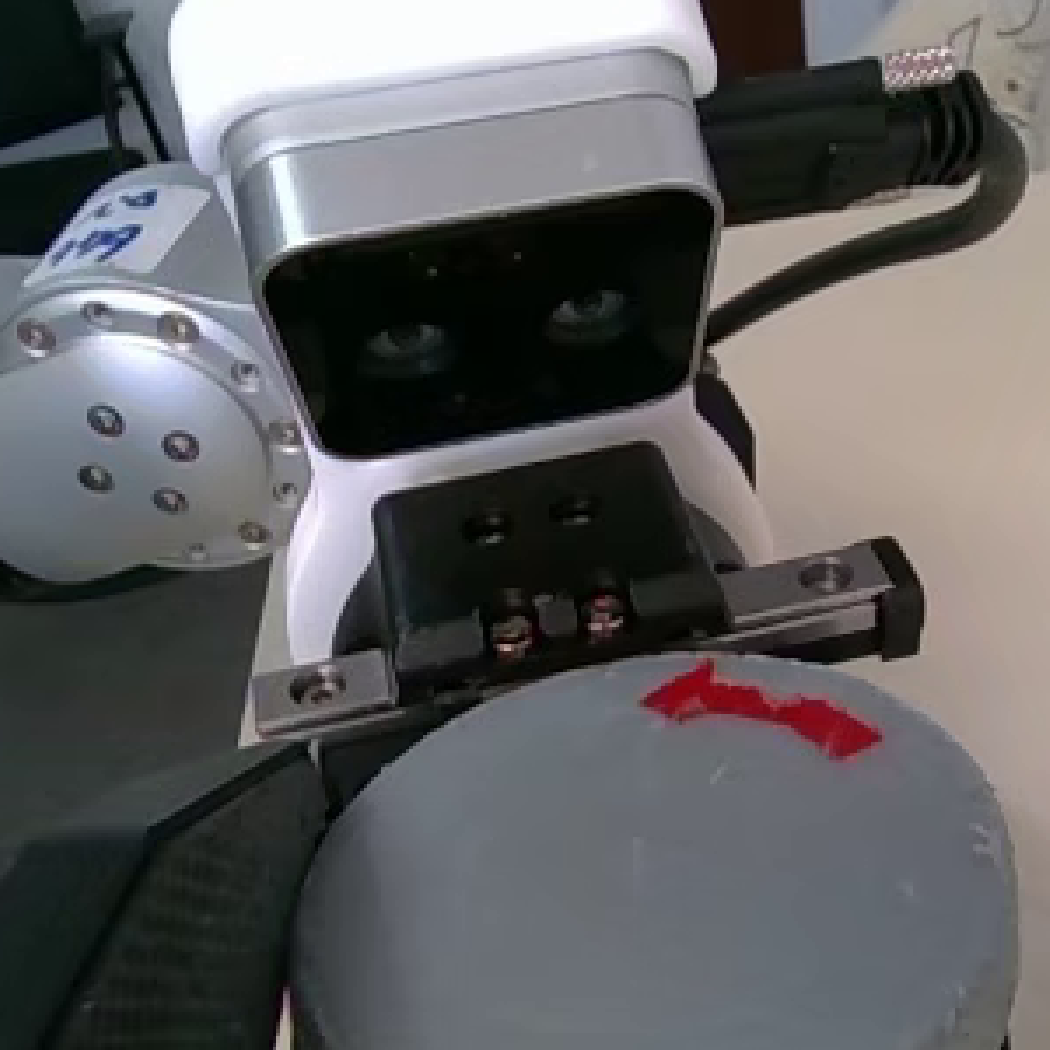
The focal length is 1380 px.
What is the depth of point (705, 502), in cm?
17.5
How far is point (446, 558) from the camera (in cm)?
15.1
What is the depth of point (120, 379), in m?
0.214
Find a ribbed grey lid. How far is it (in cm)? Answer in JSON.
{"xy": [652, 978], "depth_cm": 8.2}
